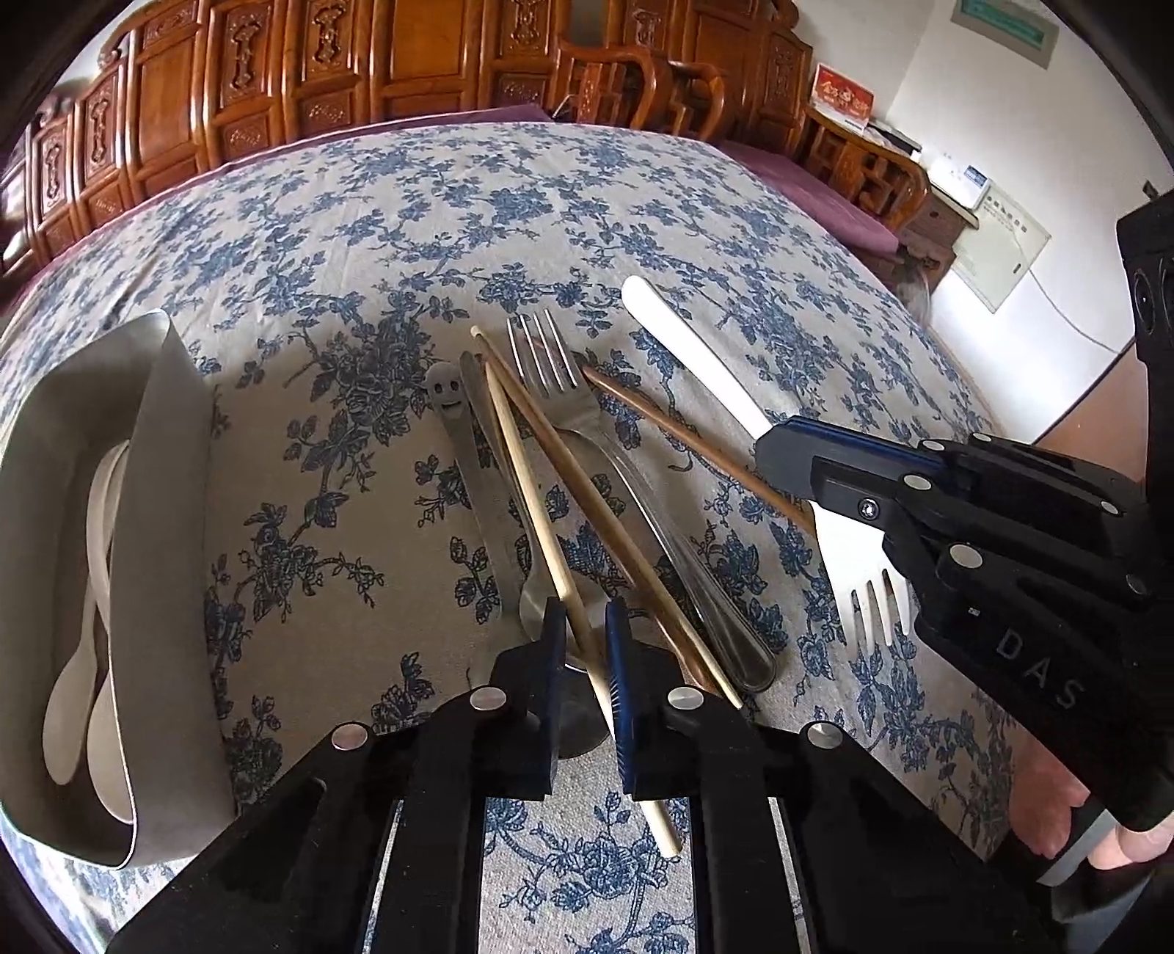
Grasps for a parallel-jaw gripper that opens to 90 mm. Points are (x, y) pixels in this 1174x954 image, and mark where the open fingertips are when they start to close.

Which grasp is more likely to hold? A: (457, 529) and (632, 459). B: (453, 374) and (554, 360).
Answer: A

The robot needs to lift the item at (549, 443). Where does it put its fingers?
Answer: [[482, 484], [591, 445]]

